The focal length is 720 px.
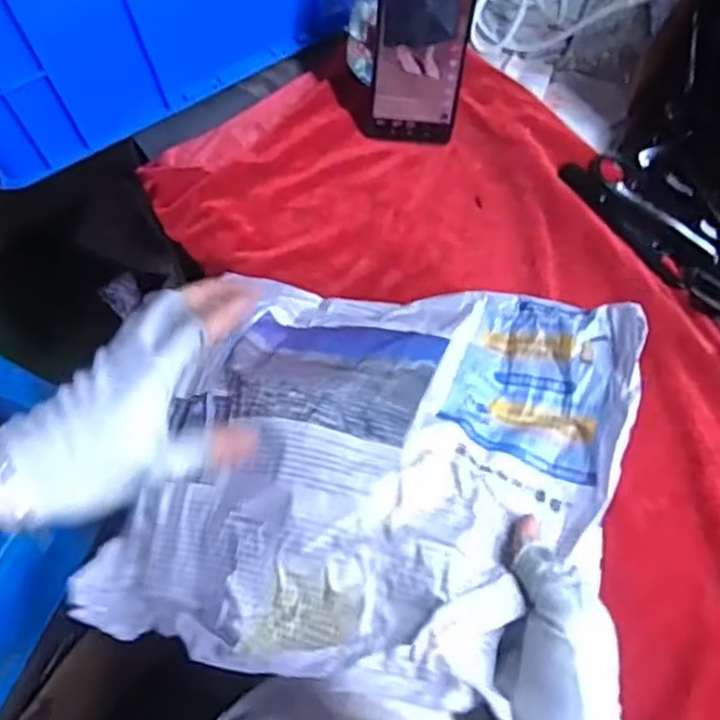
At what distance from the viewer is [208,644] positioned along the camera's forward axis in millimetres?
392

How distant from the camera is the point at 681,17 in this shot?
1.878 feet

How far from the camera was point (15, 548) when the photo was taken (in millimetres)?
464

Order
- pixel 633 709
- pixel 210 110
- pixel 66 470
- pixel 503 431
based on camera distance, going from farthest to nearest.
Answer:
pixel 210 110 → pixel 633 709 → pixel 503 431 → pixel 66 470

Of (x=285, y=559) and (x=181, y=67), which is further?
(x=181, y=67)

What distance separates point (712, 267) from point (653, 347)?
0.093m

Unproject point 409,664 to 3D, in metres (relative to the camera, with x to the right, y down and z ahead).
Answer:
(0.023, 0.138, 0.346)

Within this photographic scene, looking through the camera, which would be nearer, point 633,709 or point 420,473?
point 420,473

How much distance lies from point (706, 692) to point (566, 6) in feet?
2.079

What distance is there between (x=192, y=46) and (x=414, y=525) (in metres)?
0.463

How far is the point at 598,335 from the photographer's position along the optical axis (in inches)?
18.07

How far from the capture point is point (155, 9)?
565 mm

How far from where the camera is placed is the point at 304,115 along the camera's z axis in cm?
65.1

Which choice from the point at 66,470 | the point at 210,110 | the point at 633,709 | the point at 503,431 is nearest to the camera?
the point at 66,470

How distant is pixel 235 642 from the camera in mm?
383

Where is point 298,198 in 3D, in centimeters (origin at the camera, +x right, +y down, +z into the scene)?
(-5.4, -14.2, 62.2)

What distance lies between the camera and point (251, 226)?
61.0 centimetres

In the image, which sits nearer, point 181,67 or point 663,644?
point 663,644

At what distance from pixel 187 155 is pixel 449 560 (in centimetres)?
43.5

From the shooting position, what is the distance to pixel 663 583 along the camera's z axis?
20.71 inches

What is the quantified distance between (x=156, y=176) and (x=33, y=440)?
0.345 meters

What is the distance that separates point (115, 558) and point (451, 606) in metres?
0.241

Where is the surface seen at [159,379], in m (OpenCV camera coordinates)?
(-0.099, 0.009, 0.359)
